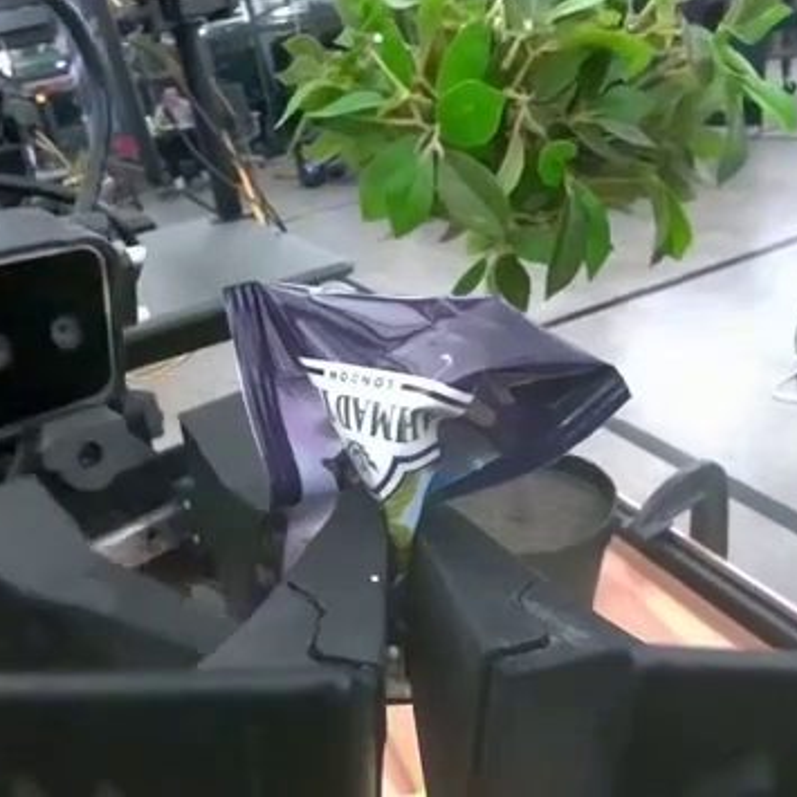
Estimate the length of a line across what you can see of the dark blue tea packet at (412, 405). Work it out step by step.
Physical size ~ 5.4 cm
Edges: (251, 427), (621, 378)
Apparent size = sqrt((621 - 251)**2 + (427 - 378)**2) = 373 px
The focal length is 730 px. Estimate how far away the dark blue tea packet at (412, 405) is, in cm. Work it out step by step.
Depth = focal length * physical size / apparent size = 730 * 5.4 / 373 = 10.6 cm
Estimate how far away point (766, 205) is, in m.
3.800
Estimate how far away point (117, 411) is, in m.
0.191
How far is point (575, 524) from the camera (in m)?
0.454
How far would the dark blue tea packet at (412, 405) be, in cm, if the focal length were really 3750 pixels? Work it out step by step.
Depth = focal length * physical size / apparent size = 3750 * 5.4 / 373 = 54.3 cm
